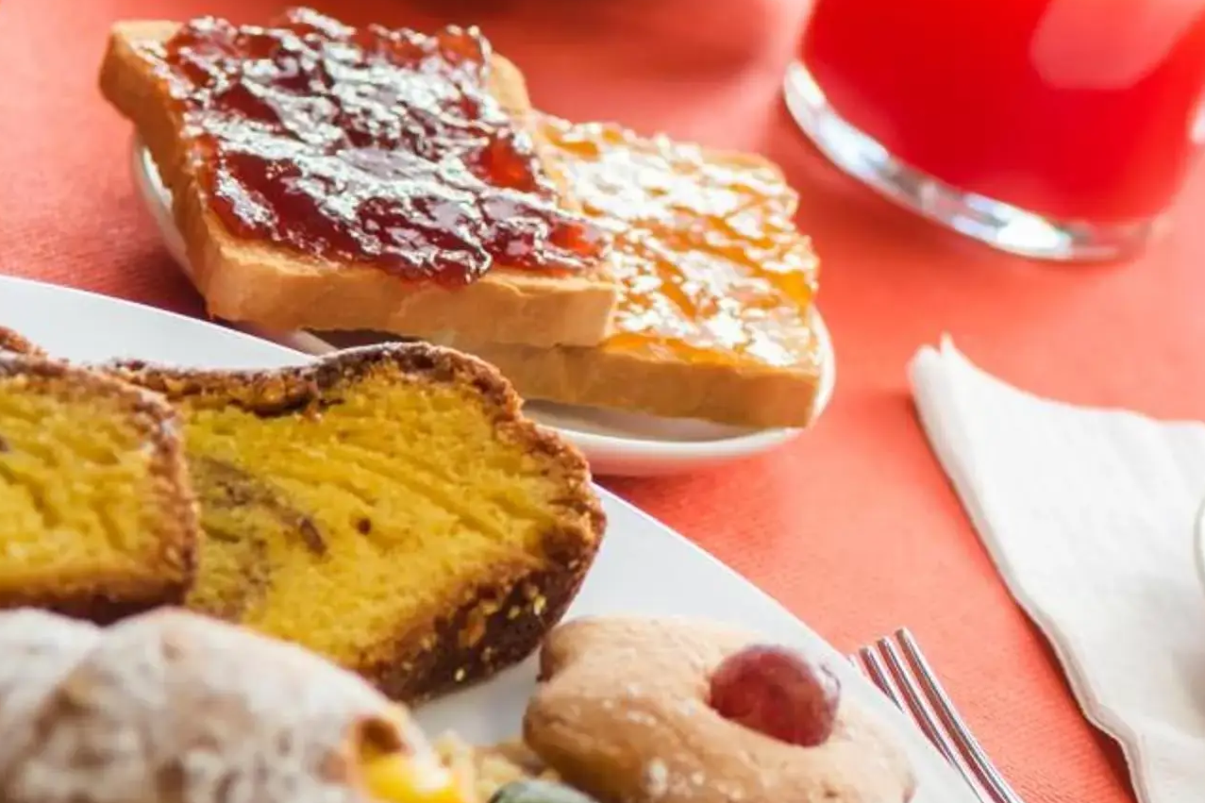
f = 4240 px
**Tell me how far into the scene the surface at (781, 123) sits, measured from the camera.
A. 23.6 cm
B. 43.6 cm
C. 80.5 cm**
C.

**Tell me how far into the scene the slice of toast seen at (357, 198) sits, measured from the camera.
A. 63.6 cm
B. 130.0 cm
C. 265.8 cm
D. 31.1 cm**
A.

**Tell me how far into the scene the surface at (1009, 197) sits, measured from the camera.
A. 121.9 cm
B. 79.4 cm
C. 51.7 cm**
B.

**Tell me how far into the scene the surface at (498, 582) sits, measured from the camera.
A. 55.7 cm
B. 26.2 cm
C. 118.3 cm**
A.

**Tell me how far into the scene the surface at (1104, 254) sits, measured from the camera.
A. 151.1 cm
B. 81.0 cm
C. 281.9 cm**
B.

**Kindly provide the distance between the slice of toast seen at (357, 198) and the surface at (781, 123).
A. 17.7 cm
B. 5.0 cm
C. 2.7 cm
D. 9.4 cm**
A.

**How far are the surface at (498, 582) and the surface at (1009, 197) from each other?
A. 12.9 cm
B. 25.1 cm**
B.

